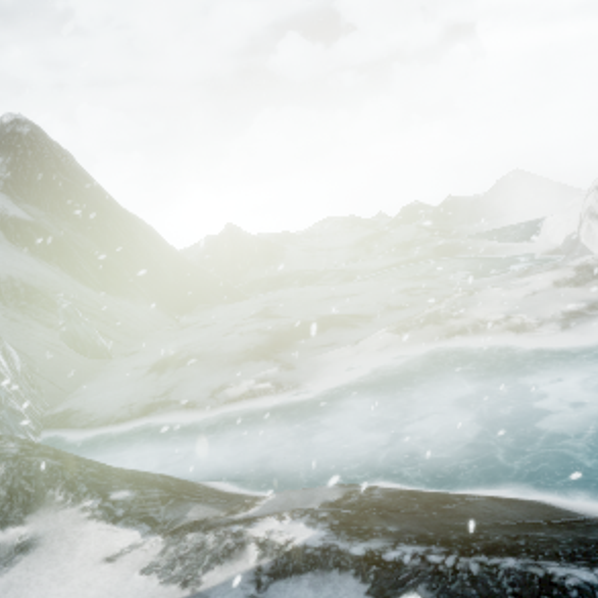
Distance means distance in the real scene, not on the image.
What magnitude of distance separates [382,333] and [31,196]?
16984mm

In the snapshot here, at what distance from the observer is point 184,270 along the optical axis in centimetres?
2997

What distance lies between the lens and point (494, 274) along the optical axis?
23518 millimetres

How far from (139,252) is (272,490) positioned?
20.3m

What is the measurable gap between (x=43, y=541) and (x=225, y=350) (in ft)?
32.5

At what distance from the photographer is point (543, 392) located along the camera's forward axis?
36.2 ft

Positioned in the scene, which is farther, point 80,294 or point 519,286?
point 80,294

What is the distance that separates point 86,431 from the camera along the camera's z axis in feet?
45.3

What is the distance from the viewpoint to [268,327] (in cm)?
1784

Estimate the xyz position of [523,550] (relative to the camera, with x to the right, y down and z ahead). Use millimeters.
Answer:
(1473, 1596, 4679)

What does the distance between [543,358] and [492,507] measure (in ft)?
21.2

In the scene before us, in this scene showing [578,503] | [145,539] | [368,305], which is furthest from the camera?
[368,305]

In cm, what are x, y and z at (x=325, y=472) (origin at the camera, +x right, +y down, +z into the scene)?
(37, 233, 973)

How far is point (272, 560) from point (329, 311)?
16.7m

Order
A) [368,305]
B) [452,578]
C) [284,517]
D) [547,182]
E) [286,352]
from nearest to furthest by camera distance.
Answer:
[452,578], [284,517], [286,352], [368,305], [547,182]

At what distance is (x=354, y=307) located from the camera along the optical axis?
69.5ft

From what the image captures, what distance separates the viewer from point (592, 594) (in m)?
4.06

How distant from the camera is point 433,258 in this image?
32.6 m

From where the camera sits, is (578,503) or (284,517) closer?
(284,517)

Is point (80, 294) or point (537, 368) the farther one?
point (80, 294)

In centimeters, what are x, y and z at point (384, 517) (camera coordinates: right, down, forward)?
(71, 175, 583)

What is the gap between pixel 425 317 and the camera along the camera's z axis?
52.9 feet

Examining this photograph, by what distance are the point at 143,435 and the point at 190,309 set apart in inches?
585
